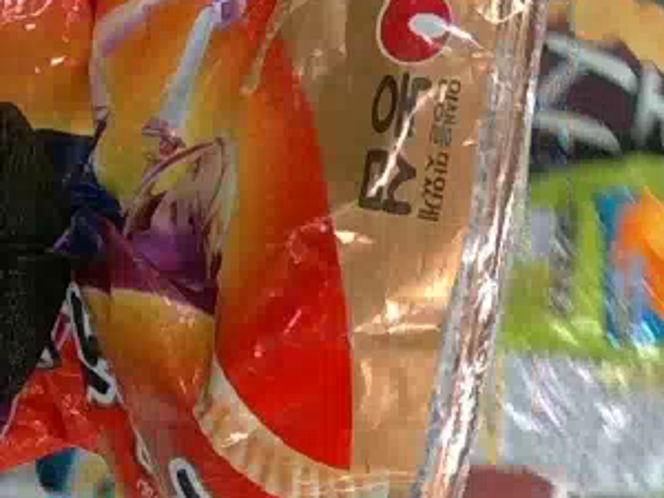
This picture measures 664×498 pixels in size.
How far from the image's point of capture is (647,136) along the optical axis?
0.404 meters

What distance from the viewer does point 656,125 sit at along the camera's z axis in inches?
15.86

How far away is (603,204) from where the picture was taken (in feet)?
1.232

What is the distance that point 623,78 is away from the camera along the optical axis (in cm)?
40.9

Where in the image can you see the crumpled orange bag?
[291,317]

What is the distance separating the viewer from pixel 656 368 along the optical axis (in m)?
0.357

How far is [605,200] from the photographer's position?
1.237ft

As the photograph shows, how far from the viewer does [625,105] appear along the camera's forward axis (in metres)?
0.407
